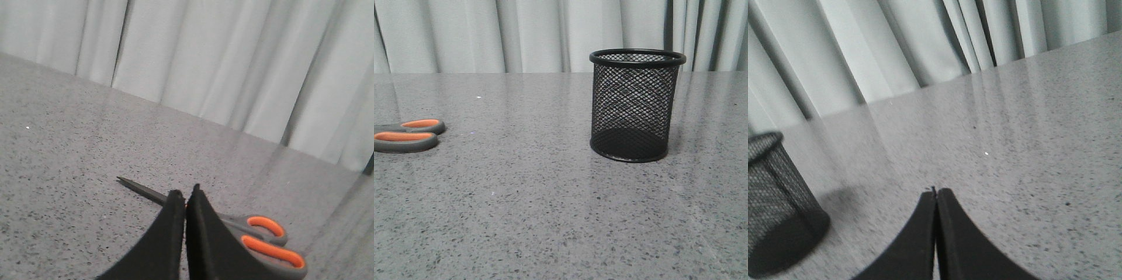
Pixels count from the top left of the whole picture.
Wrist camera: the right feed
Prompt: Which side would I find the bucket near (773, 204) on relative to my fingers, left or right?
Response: left

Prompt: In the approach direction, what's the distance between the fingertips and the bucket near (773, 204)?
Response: roughly 0.10 m

